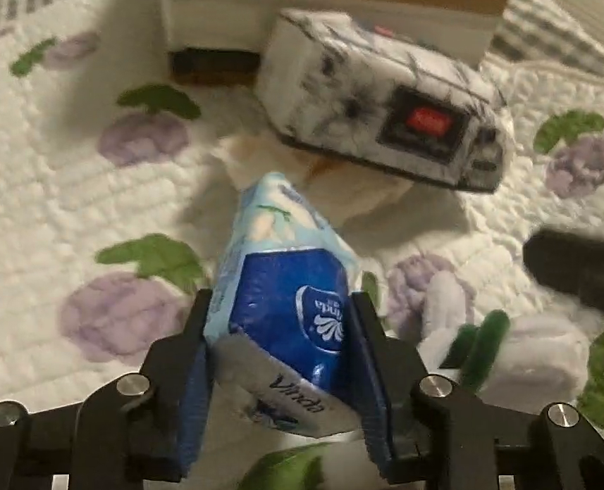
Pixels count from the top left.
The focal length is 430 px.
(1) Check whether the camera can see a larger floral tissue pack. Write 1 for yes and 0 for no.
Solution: 1
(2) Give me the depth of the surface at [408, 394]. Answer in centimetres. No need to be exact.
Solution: 8 cm.
